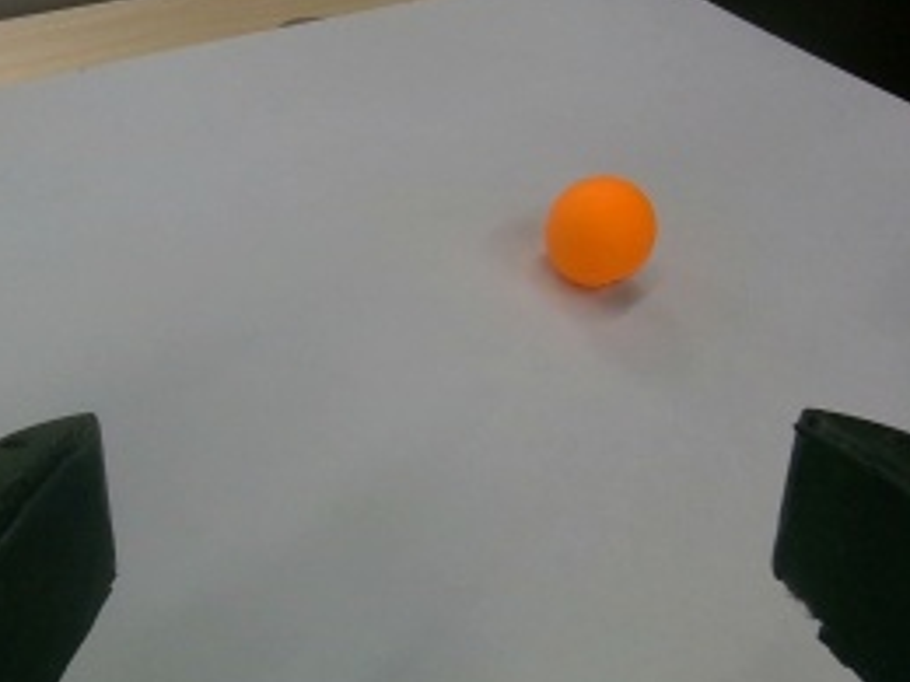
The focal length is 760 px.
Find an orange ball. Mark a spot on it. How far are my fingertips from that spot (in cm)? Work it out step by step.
Where the fingertips would meet: pixel (432, 449), depth ≈ 11.4 cm
Orange ball: pixel (603, 229), depth ≈ 26.6 cm
Forward = object depth - fingertip depth = 26.6 - 11.4 = 15.2 cm
Right of the fingertips ≈ 7.3 cm
Down from the fingertips ≈ -6.7 cm
Total distance = √(forward² + right² + down²) = √(15.2² + 7.3² + (-6.7)²) = 18.1 cm
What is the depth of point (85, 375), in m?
0.232
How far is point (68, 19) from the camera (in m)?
0.413
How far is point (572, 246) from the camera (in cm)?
27.2
